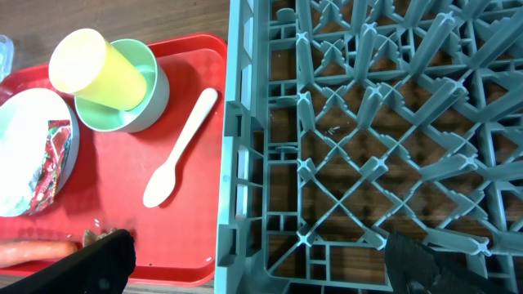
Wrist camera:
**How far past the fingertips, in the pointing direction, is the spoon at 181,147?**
Roughly 8.4 in.

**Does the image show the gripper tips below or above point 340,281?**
The gripper tips appear above point 340,281 in the image.

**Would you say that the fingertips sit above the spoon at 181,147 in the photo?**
No.

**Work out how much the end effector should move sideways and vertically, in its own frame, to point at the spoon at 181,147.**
Shift 3.7 in to the left and 2.4 in down.

